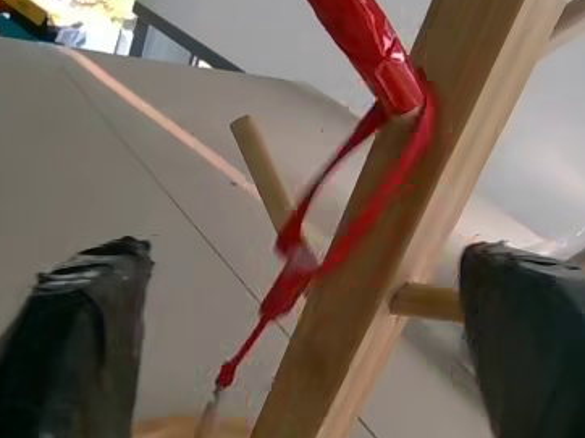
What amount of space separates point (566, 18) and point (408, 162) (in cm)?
6.4

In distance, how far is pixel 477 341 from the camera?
9.6cm

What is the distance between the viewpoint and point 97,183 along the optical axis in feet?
1.410

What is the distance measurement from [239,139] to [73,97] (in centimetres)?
41.1

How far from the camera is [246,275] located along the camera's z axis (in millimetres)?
391

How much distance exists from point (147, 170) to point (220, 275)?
0.139 m

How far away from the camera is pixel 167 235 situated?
400mm

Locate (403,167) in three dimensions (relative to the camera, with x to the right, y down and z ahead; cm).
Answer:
(2.4, -1.1, 14.3)

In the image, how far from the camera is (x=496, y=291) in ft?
0.302

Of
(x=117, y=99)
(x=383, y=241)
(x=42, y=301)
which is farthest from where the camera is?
(x=117, y=99)

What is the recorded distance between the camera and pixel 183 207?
0.444 metres

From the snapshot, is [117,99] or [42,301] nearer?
[42,301]

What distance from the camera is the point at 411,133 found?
142mm

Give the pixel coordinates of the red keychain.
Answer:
(349,201)

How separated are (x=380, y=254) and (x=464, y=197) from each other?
2.5 centimetres

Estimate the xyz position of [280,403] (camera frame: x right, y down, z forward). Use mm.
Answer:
(-4, 55, 191)

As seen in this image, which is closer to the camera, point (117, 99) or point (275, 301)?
point (275, 301)

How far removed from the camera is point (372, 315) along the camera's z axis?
162 mm
